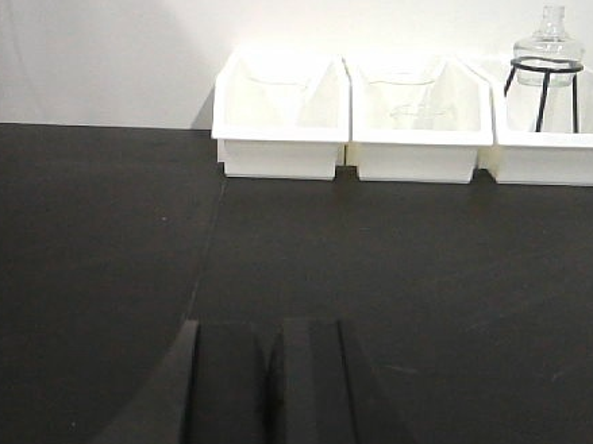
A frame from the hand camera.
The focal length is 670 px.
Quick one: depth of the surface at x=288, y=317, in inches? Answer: 19.9
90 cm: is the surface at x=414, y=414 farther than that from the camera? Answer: no
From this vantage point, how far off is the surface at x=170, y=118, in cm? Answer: 97.7
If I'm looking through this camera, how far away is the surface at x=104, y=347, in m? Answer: 0.459
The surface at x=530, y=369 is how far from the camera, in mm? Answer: 458
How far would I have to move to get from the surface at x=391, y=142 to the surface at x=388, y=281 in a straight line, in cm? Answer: 23.0
